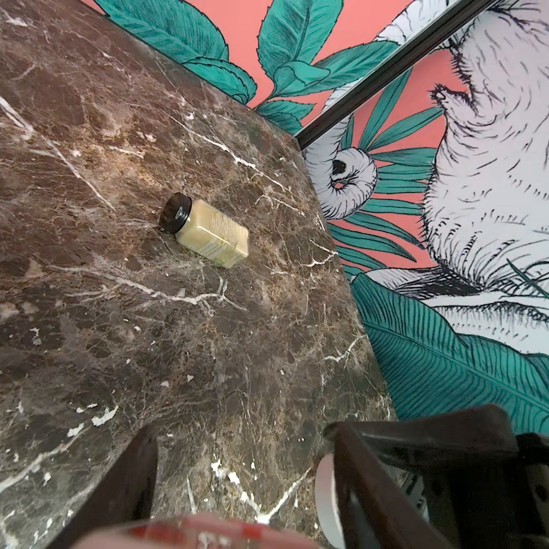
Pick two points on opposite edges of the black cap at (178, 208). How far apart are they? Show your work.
Physical size ≈ 4.2 cm
Edge pixels: (166, 232), (185, 195)
Apparent size = √((185 − 166)² + (232 − 195)²) = 42 px
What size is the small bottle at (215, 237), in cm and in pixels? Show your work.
Physical size ≈ 10.9 cm
Edge pixels: (165, 205), (245, 257)
Apparent size = √((245 − 165)² + (257 − 205)²) = 95 px
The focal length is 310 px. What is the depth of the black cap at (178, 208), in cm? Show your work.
Distance = focal length × physical size ÷ apparent size = 310 × 4.2 ÷ 42 = 31.0 cm
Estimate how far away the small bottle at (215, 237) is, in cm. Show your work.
Distance = focal length × physical size ÷ apparent size = 310 × 10.9 ÷ 95 = 35.6 cm
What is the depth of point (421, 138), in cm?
65.6
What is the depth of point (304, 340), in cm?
47.6
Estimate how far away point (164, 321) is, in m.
0.309
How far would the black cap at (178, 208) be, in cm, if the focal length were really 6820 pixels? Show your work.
Distance = focal length × physical size ÷ apparent size = 6820 × 4.2 ÷ 42 = 682.0 cm
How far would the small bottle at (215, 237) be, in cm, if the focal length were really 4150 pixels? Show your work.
Distance = focal length × physical size ÷ apparent size = 4150 × 10.9 ÷ 95 = 476.2 cm
